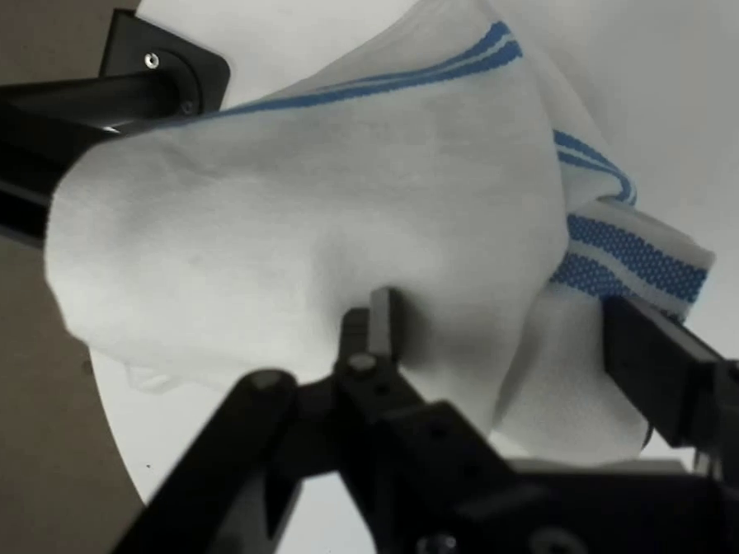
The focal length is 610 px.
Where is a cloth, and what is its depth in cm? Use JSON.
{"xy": [407, 177], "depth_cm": 16.3}
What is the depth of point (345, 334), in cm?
14.3
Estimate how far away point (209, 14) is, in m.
0.41
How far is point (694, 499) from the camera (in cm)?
9.1
